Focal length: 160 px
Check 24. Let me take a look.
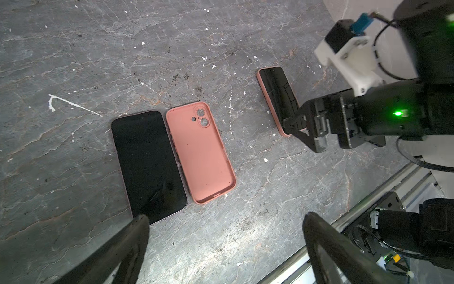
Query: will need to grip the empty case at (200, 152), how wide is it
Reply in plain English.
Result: Close to 77 mm.
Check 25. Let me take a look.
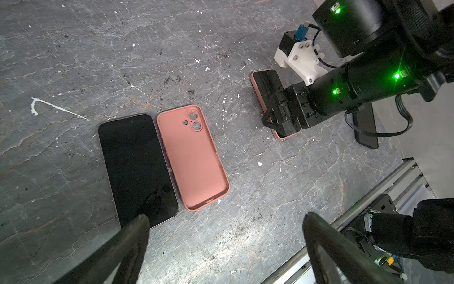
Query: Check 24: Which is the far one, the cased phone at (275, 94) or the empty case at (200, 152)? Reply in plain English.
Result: The cased phone is the more distant one.
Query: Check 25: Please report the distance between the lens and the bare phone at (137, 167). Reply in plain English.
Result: 223 mm from the camera.
